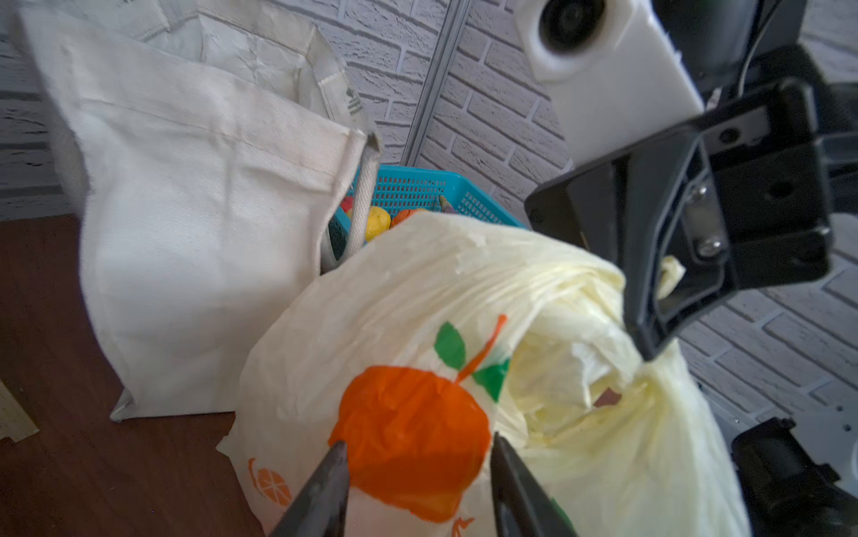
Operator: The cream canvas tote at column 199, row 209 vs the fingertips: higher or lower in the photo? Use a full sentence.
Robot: The cream canvas tote at column 199, row 209 is higher in the photo.
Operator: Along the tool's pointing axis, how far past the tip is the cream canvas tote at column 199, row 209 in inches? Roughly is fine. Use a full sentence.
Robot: Along where the gripper points, the separation between its tips and the cream canvas tote at column 199, row 209 is 4 inches.
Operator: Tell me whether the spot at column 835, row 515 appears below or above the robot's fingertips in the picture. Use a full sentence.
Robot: The spot at column 835, row 515 appears below the robot's fingertips in the picture.
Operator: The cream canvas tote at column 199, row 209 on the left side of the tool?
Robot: Yes
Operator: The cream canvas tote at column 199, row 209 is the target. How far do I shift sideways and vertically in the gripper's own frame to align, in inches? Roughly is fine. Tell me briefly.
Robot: Move 5 inches to the left and 2 inches up.
